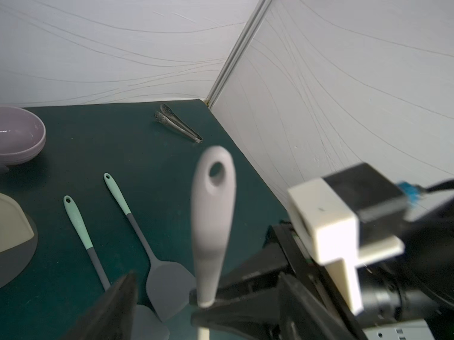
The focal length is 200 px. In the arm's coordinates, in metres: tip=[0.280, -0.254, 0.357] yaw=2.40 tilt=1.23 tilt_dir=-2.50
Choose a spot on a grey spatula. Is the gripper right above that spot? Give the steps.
Grey spatula: pixel (171, 282)
Going straight down, the gripper lands at: (110, 338)
Gap right in the picture ~ 0.086 m
Gap up in the picture ~ 0.084 m
Picture right, in the arm's axes = (cos(yaw), sin(yaw)) = (cos(2.40), sin(2.40)) = (-0.737, 0.675)
Picture up, in the arm's axes = (-sin(yaw), cos(yaw)) = (-0.675, -0.737)
Move = gap right * picture right + gap up * picture up = 0.086 * (-0.737, 0.675) + 0.084 * (-0.675, -0.737) = (-0.120, -0.004) m
Target = tip + move = (0.280, -0.254) + (-0.120, -0.004) = (0.160, -0.258) m
Distance to move = sqrt((-0.120)**2 + (-0.004)**2) = 0.120 m
Lined up (within 0.02 m)? 0.120 >= 0.02, so no
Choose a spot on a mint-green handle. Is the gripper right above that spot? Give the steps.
Mint-green handle: pixel (109, 180)
Going straight down, the gripper lands at: (110, 338)
Gap right in the picture ~ -0.084 m
Gap up in the picture ~ 0.271 m
Picture right, in the arm's axes = (cos(yaw), sin(yaw)) = (cos(2.40), sin(2.40)) = (-0.737, 0.675)
Picture up, in the arm's axes = (-sin(yaw), cos(yaw)) = (-0.675, -0.737)
Move = gap right * picture right + gap up * picture up = -0.084 * (-0.737, 0.675) + 0.271 * (-0.675, -0.737) = (-0.121, -0.256) m
Target = tip + move = (0.280, -0.254) + (-0.121, -0.256) = (0.159, -0.510) m
Distance to move = sqrt((-0.121)**2 + (-0.256)**2) = 0.283 m
Lined up (within 0.02 m)? 0.283 >= 0.02, so no
